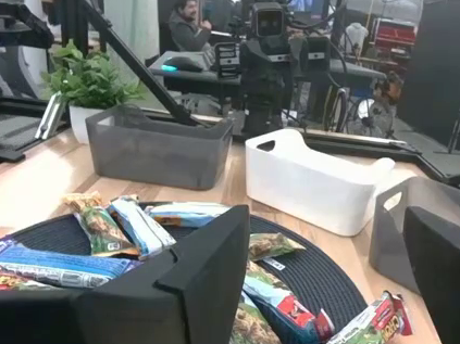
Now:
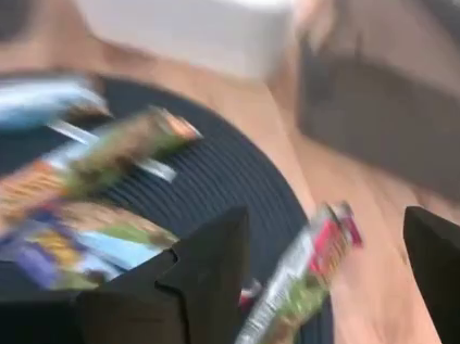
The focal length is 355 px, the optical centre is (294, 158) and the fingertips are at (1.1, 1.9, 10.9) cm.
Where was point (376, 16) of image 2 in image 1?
[426, 203]
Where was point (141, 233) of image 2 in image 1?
[270, 280]
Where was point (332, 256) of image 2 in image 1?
[388, 324]
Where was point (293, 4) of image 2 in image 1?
[376, 181]
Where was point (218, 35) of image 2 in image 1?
[325, 199]
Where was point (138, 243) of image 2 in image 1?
[268, 283]
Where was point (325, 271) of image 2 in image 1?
[382, 328]
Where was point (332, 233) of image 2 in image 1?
[389, 307]
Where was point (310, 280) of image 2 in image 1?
[372, 329]
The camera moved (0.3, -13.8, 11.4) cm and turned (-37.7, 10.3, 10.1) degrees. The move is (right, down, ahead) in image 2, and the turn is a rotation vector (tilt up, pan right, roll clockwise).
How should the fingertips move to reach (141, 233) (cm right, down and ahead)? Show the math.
Same point in image 1: (270, 280)
Lens distortion: small
Corrected for the turn = (270, 280) rotated by (37.7, -10.3, -10.1) degrees = (204, 47)
Disparity in y = 47 - 233 = -186 px
Pixels from centre = 47 - 158 = -111 px
Depth = (focal length · move down - pixels from centre · move ahead) / disparity = (355 · (-13.8) - (-111) · 11.4) / (-186) = (-4899 - (-1265.4)) / (-186) = -3633.6 / (-186) = 19.5 cm
Right of the camera = (x - centre x) · depth / focal length = (141 - 294) · 19.5 / 355 = -8.4 cm
Down from the camera = (y - centre y) · depth / focal length = (233 - 158) · 19.5 / 355 = 4.1 cm
Offset = (right, down, depth) - fingertips = (-8.4, 4.1, 19.5) - (1.1, 1.9, 10.9) = (-9.5, 2.2, 8.6) cm
Would closing now pinch that exact spot? no
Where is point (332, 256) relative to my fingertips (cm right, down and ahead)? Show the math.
Same point in image 1: (388, 324)
Lens distortion: small
Corrected for the turn = (388, 324) rotated by (37.7, -10.3, -10.1) degrees = (322, 66)
Disparity in y = 66 - 256 = -190 px
Pixels from centre = 66 - 158 = -92 px
Depth = (focal length · move down - pixels from centre · move ahead) / disparity = (355 · (-13.8) - (-92) · 11.4) / (-190) = (-4899 - (-1048.8)) / (-190) = -3850.2 / (-190) = 20.3 cm
Right of the camera = (x - centre x) · depth / focal length = (332 - 294) · 20.3 / 355 = 2.2 cm
Down from the camera = (y - centre y) · depth / focal length = (256 - 158) · 20.3 / 355 = 5.6 cm
Offset = (right, down, depth) - fingertips = (2.2, 5.6, 20.3) - (1.1, 1.9, 10.9) = (1.1, 3.7, 9.4) cm
Would closing now pinch that exact spot? no
